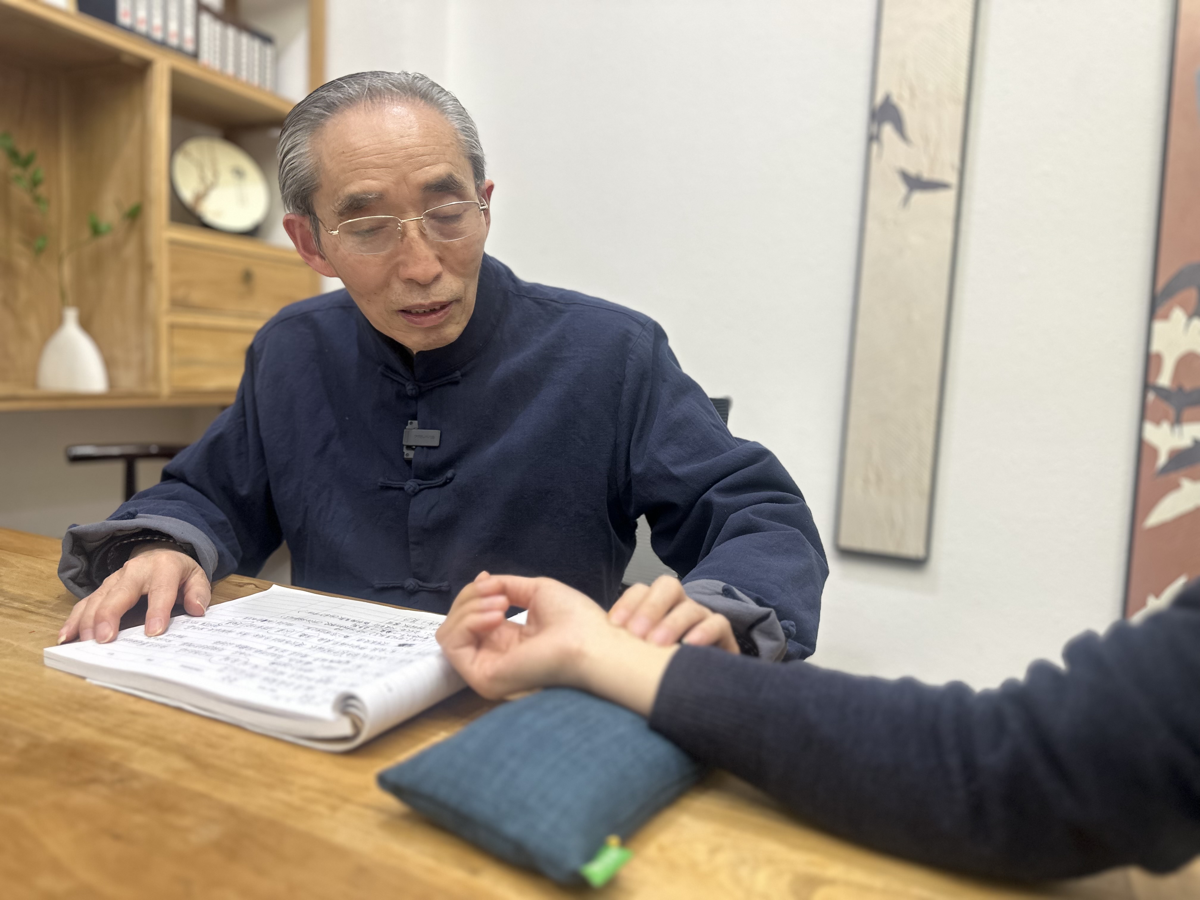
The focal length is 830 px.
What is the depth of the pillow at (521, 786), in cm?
48.2
